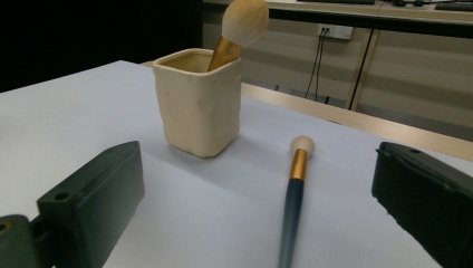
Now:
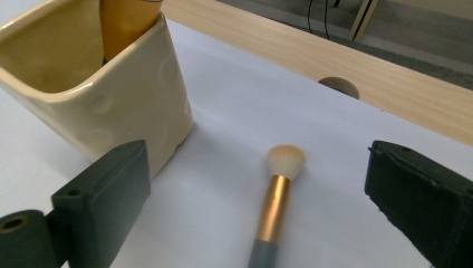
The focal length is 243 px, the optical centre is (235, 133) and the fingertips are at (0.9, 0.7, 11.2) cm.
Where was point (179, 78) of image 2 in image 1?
[240, 92]
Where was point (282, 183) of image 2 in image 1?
[303, 153]
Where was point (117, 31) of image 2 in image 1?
[221, 57]
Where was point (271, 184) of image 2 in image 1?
[296, 154]
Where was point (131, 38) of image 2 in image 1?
[227, 61]
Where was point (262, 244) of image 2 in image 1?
[295, 180]
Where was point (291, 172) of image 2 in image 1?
[308, 148]
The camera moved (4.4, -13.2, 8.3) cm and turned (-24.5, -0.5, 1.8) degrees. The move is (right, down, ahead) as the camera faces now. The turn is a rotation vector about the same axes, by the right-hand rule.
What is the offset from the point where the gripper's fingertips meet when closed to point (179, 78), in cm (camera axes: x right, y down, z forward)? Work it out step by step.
Match in image 1: (240, 92)
Lens distortion: small
Corrected for the turn = (240, 92) rotated by (24.5, 0.5, -1.8) degrees = (240, -32)
Parallax in y = -32 − 78 = -110 px
Pixels from centre = -32 − 133 = -165 px
Depth = (focal length × move down − pixels from centre × move ahead) / parallax = (243 × (-13.2) − (-165) × 8.3) / (-110) = (-3207.6 − (-1369.5)) / (-110) = -1838.1 / (-110) = 16.7 cm
Right of the camera = (x − centre x) × depth / focal length = (179 − 235) × 16.7 / 243 = -3.8 cm
Down from the camera = (y − centre y) × depth / focal length = (78 − 133) × 16.7 / 243 = -3.8 cm
Offset = (right, down, depth) − fingertips = (-3.8, -3.8, 16.7) − (0.9, 0.7, 11.2) = (-4.7, -4.5, 5.5) cm
Would closing now pinch that exact spot? no
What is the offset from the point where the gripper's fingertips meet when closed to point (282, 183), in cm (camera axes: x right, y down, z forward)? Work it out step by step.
Match in image 1: (303, 153)
Lens distortion: small
Corrected for the turn = (303, 153) rotated by (24.5, 0.5, -1.8) degrees = (308, 43)
Parallax in y = 43 − 183 = -140 px
Pixels from centre = 43 − 133 = -90 px
Depth = (focal length × move down − pixels from centre × move ahead) / parallax = (243 × (-13.2) − (-90) × 8.3) / (-140) = (-3207.6 − (-747)) / (-140) = -2460.6 / (-140) = 17.6 cm
Right of the camera = (x − centre x) × depth / focal length = (282 − 235) × 17.6 / 243 = 3.4 cm
Down from the camera = (y − centre y) × depth / focal length = (183 − 133) × 17.6 / 243 = 3.6 cm
Offset = (right, down, depth) − fingertips = (3.4, 3.6, 17.6) − (0.9, 0.7, 11.2) = (2.5, 2.9, 6.4) cm
Would closing now pinch that exact spot? no
